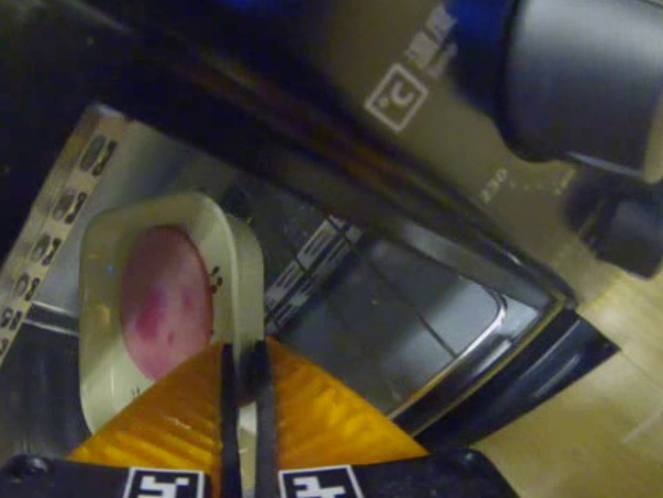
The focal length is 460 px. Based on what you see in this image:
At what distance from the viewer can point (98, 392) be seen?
0.610 ft

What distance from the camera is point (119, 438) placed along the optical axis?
0.091 metres

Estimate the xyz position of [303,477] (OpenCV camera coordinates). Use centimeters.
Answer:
(-0.3, 5.1, 7.7)

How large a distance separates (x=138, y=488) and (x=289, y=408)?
5.1 centimetres

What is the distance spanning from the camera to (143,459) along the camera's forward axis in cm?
8.5

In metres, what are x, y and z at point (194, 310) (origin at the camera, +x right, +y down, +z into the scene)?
(-0.049, 0.027, 0.160)

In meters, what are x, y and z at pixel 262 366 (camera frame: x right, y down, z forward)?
(-0.019, 0.041, 0.132)

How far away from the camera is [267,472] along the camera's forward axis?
0.277 feet

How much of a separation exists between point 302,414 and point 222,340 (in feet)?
0.157

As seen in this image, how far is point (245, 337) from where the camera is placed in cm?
14.5

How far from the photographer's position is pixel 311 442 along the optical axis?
0.324ft

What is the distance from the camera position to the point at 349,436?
3.97 inches

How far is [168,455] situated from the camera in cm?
8.8

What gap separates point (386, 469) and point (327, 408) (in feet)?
0.113

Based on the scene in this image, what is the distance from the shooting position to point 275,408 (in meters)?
0.111
